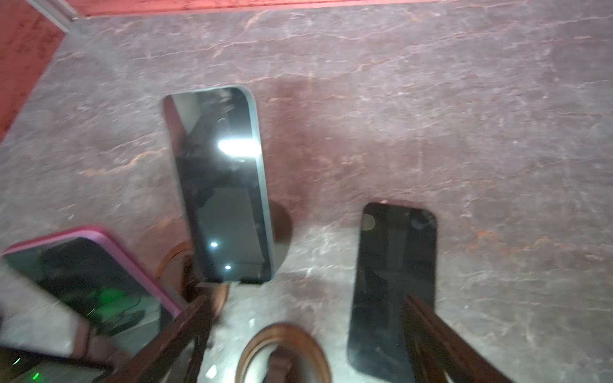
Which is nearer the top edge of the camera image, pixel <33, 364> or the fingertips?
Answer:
the fingertips
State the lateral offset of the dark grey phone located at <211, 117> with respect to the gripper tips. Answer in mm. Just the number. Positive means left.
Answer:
+61
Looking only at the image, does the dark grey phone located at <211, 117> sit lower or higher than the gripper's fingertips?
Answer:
higher
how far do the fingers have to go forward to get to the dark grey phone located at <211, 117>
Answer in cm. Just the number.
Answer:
9.3
